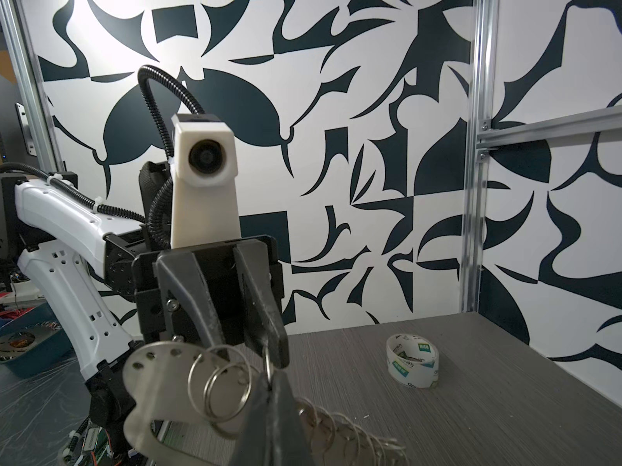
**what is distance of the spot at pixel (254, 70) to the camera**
about 59.7 centimetres

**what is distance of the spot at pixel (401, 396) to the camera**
about 48.0 centimetres

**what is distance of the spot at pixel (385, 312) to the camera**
about 77.7 centimetres

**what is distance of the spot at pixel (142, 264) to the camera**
about 15.1 centimetres

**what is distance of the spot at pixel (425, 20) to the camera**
about 64.1 centimetres

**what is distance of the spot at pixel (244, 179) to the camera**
about 64.2 centimetres

